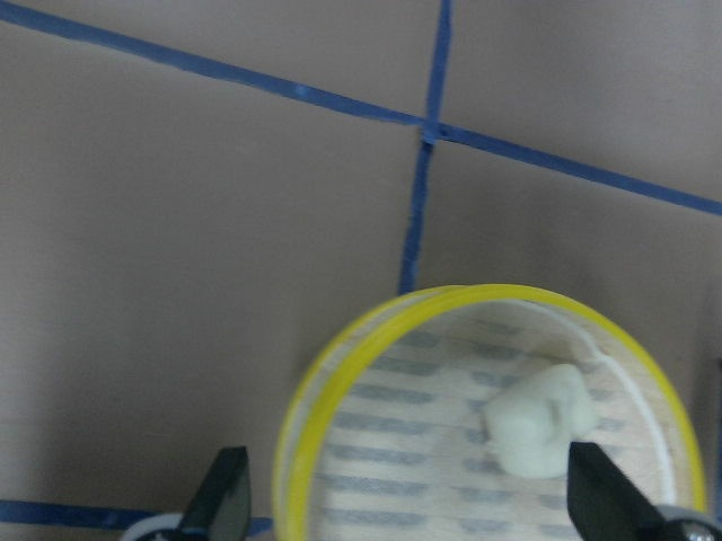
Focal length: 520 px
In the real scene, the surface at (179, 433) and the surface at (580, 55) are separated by thirty-four centimetres, point to point.
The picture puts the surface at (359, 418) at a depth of twenty-seven centimetres.
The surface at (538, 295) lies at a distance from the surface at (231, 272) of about sixteen centimetres.
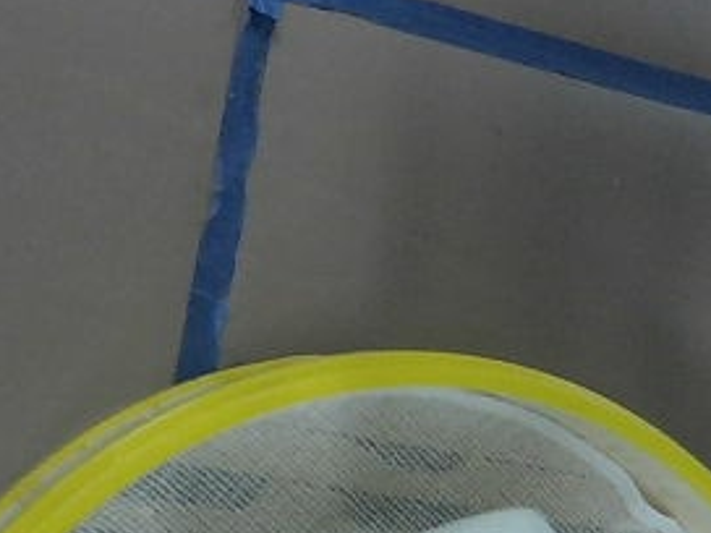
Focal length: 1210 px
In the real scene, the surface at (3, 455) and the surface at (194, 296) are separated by six centimetres, point to point.
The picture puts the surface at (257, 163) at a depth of thirty centimetres.
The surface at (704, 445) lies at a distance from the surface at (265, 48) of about sixteen centimetres.
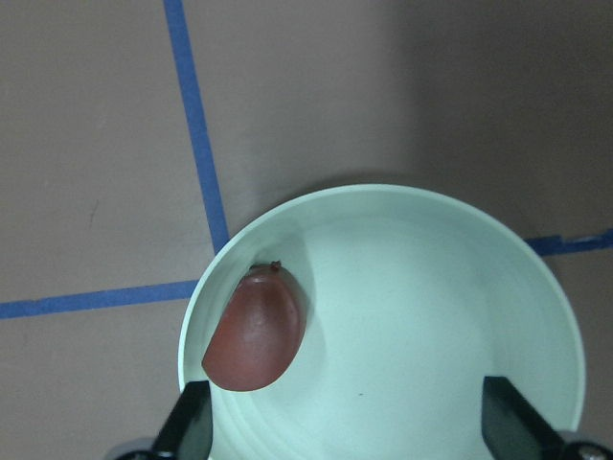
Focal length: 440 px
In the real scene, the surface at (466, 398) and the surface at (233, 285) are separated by fourteen centimetres, point to point.
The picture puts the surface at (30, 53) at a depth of twenty-three centimetres.
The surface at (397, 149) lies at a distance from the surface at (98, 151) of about sixteen centimetres.
